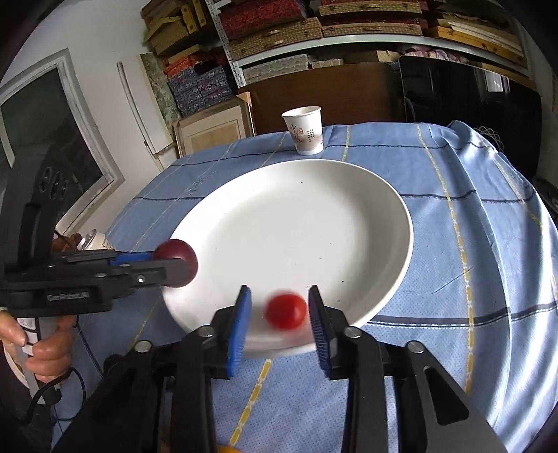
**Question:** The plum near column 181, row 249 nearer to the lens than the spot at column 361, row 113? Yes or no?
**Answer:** Yes

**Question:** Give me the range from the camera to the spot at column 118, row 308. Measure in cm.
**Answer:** Roughly 22.8cm from the viewpoint.

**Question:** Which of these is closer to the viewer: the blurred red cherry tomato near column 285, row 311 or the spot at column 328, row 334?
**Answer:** The closer one is the spot at column 328, row 334.

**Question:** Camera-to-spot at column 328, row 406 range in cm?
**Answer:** It's roughly 11.1cm from the lens.

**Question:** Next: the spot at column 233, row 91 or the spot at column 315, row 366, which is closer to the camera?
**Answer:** Going with the spot at column 315, row 366.

